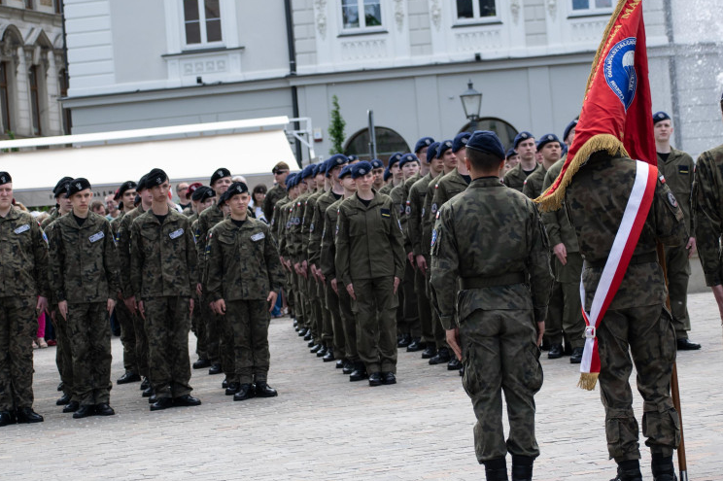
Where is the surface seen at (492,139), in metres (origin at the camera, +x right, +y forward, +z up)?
(0.75, 7.39, 0.58)

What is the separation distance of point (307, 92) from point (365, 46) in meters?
1.94

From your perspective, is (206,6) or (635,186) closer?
(635,186)

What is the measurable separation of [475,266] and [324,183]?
919cm

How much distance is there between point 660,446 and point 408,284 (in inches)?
359

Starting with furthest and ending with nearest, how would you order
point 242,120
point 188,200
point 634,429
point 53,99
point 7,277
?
point 53,99
point 242,120
point 188,200
point 7,277
point 634,429

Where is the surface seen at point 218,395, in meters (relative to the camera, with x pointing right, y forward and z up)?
(-1.47, 13.30, -1.59)

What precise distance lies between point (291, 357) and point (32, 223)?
5134 mm

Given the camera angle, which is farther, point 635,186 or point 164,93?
point 164,93

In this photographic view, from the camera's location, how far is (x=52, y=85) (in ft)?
196

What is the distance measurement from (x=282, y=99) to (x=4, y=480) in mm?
25472

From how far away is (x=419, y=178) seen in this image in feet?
49.8

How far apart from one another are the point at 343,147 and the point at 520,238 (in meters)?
26.4

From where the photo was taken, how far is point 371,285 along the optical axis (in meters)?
13.3

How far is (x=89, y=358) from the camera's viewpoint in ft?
41.1

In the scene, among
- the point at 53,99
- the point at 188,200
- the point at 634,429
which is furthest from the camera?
the point at 53,99

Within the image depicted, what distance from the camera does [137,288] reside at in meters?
12.8

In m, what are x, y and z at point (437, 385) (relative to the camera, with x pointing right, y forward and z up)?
(0.73, 12.32, -1.38)

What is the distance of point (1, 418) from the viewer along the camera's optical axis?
39.8ft

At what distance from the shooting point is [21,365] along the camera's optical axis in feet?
40.1

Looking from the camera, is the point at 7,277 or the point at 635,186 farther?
the point at 7,277

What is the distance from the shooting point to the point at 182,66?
34.1 meters

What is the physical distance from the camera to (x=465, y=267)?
733cm
